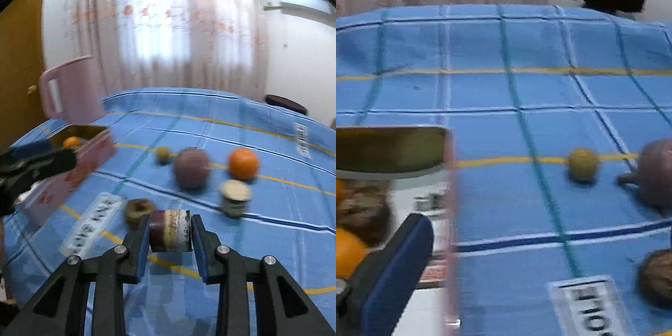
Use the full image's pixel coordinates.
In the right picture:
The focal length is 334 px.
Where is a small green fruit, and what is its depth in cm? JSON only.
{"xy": [582, 165], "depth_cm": 24.7}
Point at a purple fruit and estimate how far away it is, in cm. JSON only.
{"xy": [666, 172], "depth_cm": 21.5}
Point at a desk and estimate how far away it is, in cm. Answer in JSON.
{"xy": [506, 104], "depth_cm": 33.5}
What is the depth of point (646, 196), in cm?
22.9
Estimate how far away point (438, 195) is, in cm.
21.8
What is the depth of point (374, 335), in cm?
6.0
